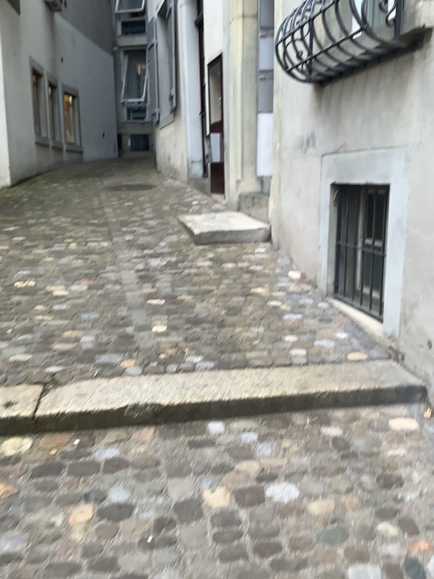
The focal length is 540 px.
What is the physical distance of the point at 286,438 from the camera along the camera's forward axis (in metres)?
2.17

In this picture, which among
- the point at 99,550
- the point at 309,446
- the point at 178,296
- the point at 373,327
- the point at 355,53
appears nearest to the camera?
the point at 99,550

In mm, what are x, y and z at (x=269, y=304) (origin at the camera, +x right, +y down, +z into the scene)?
(319, 91, 3296)

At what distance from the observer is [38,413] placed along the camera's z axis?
7.37 ft

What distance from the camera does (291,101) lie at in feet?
13.1

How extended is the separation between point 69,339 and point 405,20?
85.9 inches

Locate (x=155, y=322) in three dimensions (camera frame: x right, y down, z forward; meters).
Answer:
(-0.34, 0.18, 3.00)

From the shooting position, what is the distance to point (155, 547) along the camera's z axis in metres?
1.69

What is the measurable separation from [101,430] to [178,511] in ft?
1.70

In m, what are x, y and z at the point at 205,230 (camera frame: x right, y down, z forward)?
(-0.10, -0.50, 4.62)

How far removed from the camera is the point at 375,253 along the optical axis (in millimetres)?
3224

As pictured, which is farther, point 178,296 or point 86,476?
point 178,296

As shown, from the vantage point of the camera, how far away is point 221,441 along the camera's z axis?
2.15m

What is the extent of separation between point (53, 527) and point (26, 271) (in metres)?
2.28

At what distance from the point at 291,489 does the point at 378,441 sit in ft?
1.50

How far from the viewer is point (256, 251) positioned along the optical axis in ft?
14.0

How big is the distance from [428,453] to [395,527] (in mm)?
423

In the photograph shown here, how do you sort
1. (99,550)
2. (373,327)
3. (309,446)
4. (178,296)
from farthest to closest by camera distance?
(178,296) > (373,327) > (309,446) > (99,550)

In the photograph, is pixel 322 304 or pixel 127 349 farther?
pixel 322 304

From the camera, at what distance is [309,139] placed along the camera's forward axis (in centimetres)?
375

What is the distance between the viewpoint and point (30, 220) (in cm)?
501

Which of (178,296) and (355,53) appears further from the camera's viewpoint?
(178,296)

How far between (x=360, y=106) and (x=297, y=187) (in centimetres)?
105
